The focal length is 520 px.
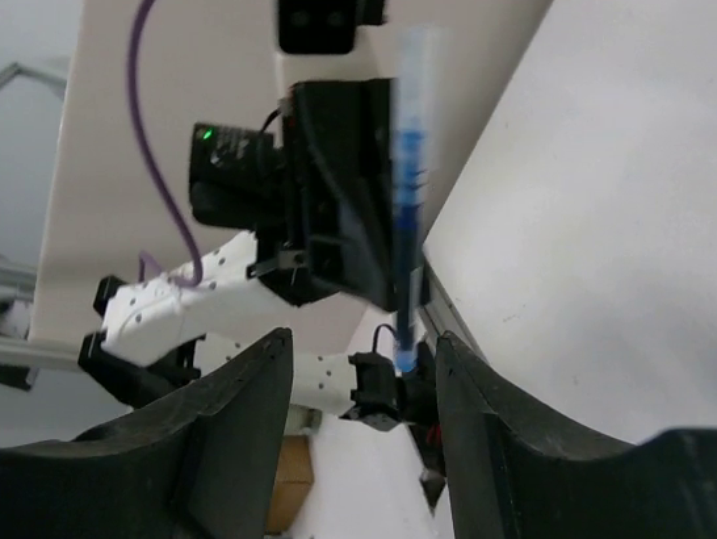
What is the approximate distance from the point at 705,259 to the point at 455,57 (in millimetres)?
477

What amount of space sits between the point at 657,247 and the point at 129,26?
65.4 cm

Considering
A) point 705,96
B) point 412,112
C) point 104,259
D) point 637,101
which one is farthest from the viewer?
point 104,259

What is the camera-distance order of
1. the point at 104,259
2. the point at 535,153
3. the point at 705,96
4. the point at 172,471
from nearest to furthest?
the point at 172,471 → the point at 705,96 → the point at 535,153 → the point at 104,259

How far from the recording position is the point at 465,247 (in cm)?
74.8

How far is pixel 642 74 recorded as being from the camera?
1.703ft

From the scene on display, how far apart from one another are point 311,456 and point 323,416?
3.59 inches

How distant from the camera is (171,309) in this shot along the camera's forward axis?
441mm

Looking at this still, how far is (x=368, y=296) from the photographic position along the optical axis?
22.9cm

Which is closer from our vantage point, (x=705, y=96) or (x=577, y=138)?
(x=705, y=96)

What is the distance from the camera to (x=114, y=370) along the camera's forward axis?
477mm

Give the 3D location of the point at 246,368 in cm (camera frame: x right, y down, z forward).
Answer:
(-2.4, 2.1, 11.0)

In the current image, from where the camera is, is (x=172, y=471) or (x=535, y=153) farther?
(x=535, y=153)

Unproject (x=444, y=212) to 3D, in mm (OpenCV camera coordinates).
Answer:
(139, -91, 824)

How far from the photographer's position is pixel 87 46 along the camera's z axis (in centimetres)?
65.4

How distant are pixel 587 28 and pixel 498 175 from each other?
209 mm

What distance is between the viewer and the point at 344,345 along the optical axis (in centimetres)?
102.0

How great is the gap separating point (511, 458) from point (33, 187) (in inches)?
94.09

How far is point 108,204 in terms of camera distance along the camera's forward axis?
0.766 metres

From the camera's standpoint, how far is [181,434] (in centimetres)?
7.6

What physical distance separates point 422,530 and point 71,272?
64.5 centimetres

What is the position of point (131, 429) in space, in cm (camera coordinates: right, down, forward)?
(-3.4, 2.4, 7.9)
